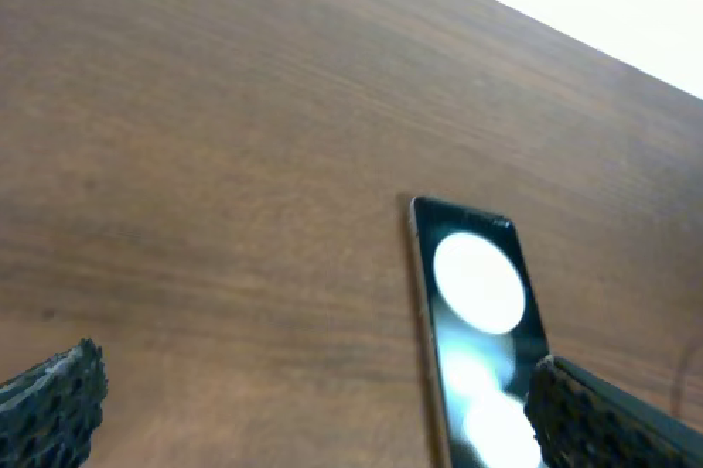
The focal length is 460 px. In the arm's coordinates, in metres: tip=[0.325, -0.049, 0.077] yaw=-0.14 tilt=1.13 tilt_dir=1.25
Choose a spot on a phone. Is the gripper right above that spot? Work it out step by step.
Phone: at (487, 347)
Where the gripper would land: (236, 450)
Gap right in the image ~ 0.117 m
Gap up in the image ~ 0.053 m
Image right, in the arm's axes = (cos(yaw), sin(yaw)) = (cos(-0.14), sin(-0.14)) = (0.990, -0.140)
Image up, in the arm's axes = (-sin(yaw), cos(yaw)) = (0.140, 0.990)
Move = gap right * image right + gap up * image up = 0.117 * (0.990, -0.140) + 0.053 * (0.140, 0.990) = (0.123, 0.036) m
Target = tip + move = (0.325, -0.049) + (0.123, 0.036) = (0.448, -0.013) m
Distance to move = sqrt(0.123**2 + 0.036**2) = 0.128 m
Lined up (within 0.02 m)? 0.128 >= 0.02, so no
